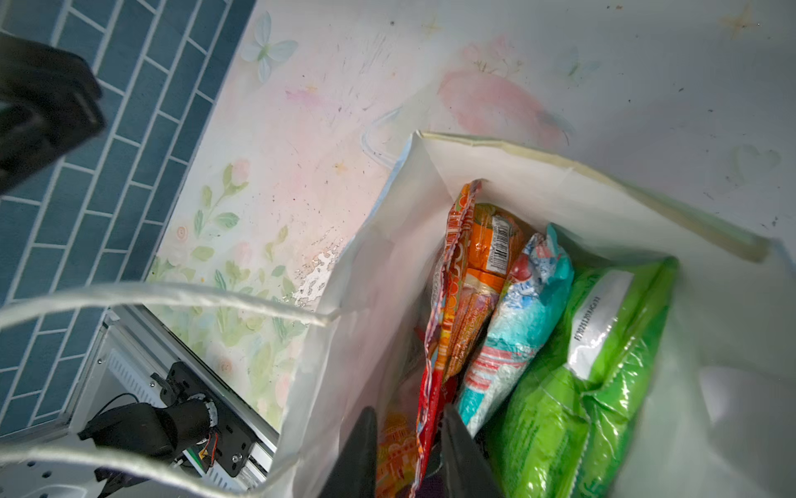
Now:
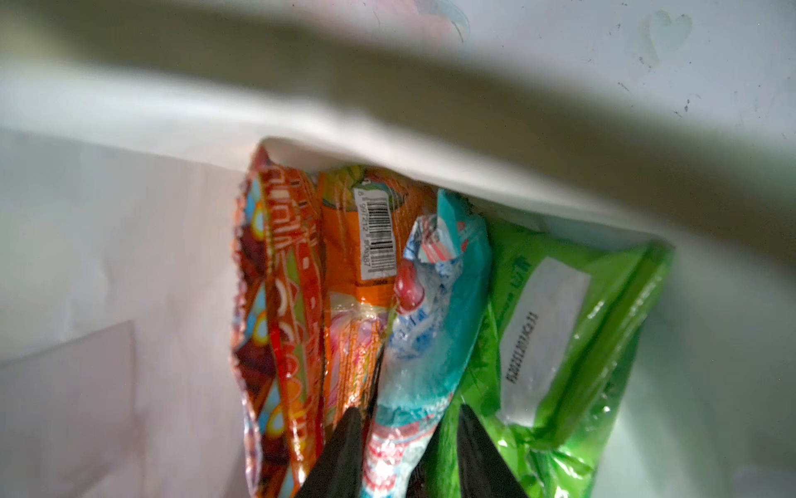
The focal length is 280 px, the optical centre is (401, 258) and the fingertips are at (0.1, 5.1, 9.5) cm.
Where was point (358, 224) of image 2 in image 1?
[491, 236]
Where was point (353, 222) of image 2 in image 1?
[488, 235]
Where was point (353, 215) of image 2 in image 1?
[489, 230]
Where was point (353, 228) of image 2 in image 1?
[487, 238]
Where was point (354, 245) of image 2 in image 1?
[485, 248]
